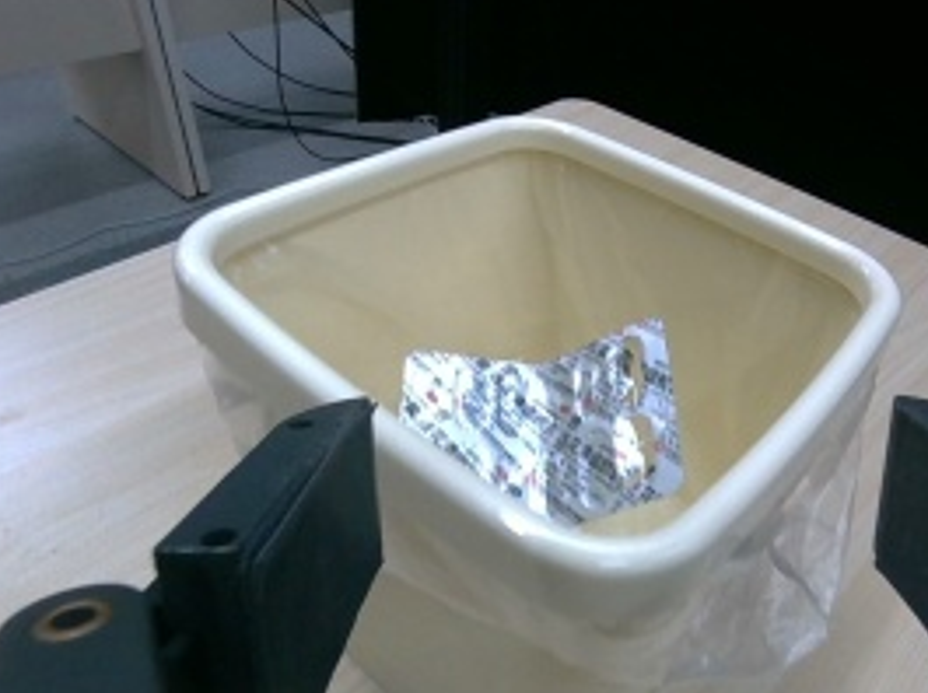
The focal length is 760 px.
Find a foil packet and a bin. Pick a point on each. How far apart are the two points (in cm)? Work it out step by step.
Foil packet: pixel (562, 425), depth ≈ 22.1 cm
Bin: pixel (506, 239), depth ≈ 29.6 cm
Difference across the image ≈ 7.3 cm
Depth difference = 29.6 - 22.1 = 7.5 cm
Straight-line distance = √(difference across the image² + depth difference²) = √(7.3² + 7.5²) = 10.5 cm
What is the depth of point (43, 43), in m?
1.322
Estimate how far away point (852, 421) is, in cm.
22.3
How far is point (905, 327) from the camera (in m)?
0.464
